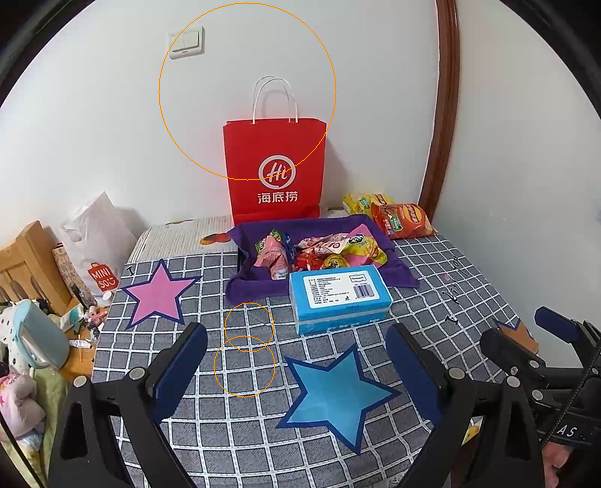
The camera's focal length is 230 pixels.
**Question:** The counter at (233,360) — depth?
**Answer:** About 0.313 metres.

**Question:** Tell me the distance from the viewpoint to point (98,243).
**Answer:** About 0.431 metres.

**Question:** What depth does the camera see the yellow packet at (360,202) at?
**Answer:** About 0.621 metres.

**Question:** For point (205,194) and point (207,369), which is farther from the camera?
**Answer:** Point (205,194).

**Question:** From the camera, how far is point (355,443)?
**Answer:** About 0.218 metres.

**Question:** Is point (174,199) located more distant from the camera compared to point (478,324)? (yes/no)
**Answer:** Yes.

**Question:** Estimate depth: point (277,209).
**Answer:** About 0.560 metres.

